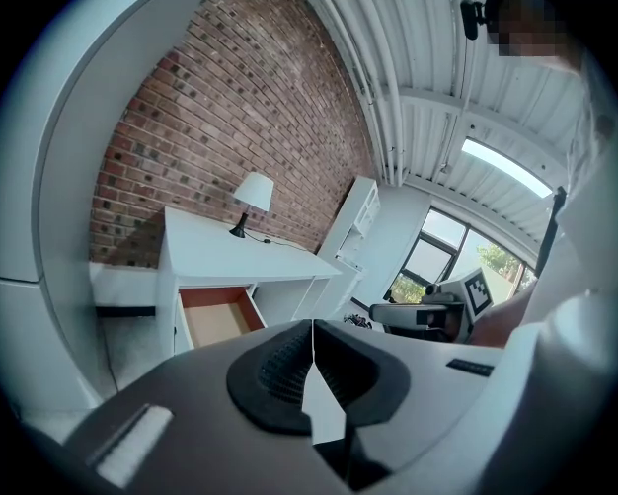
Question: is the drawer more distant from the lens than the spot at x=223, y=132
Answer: No

